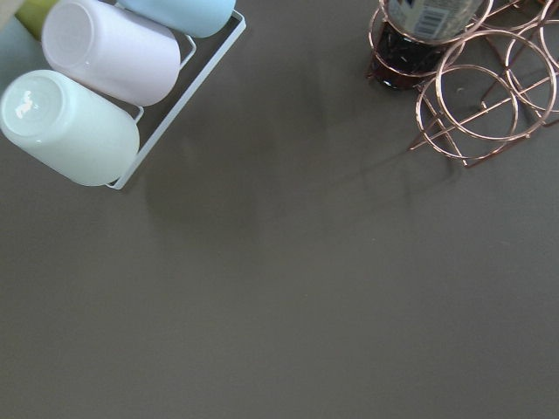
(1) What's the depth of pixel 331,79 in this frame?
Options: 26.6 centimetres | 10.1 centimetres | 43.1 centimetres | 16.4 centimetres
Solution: 43.1 centimetres
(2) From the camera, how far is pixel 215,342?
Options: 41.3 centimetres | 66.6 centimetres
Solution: 41.3 centimetres
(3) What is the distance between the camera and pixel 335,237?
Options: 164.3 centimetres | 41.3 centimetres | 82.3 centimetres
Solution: 41.3 centimetres
